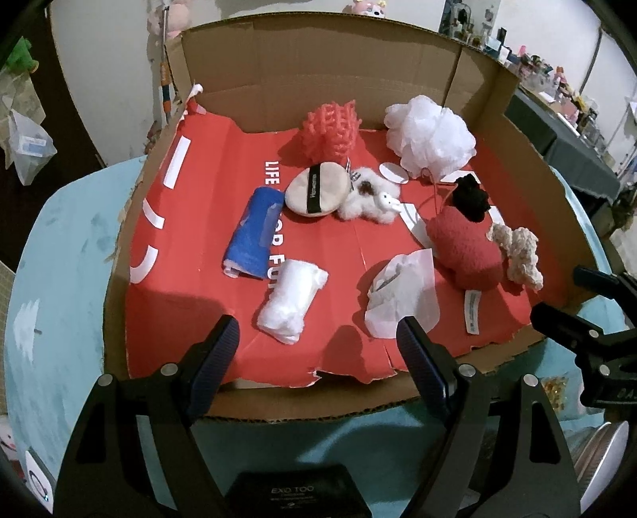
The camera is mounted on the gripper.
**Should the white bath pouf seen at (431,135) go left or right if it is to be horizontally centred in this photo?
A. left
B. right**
A

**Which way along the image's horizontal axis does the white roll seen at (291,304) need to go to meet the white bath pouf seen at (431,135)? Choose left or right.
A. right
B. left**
A

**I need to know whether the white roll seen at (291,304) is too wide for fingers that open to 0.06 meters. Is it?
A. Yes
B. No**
B

